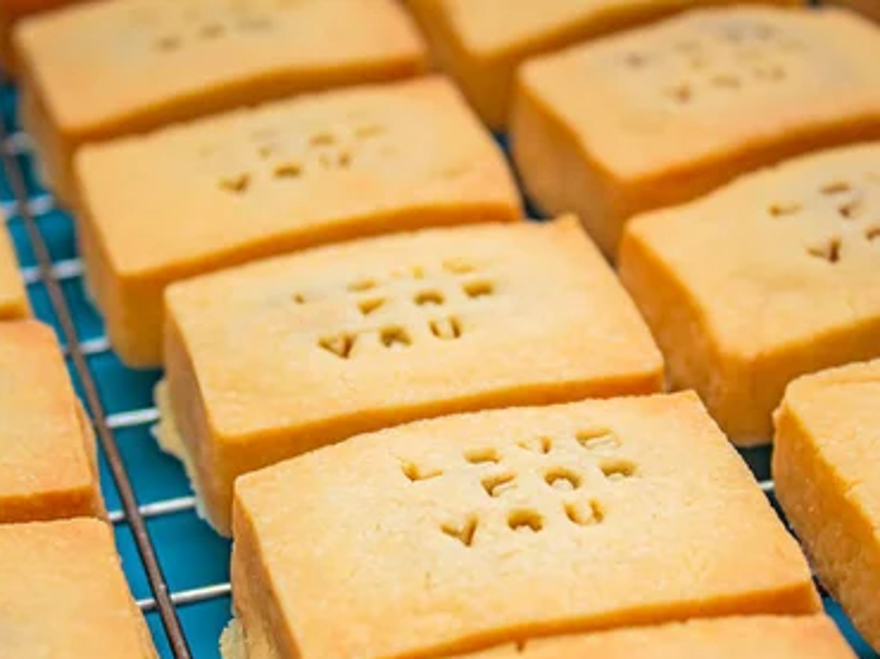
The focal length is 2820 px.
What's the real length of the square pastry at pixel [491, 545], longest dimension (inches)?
It's about 2.0 in long.
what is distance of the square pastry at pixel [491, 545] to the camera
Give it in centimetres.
It's about 26.0 cm away.
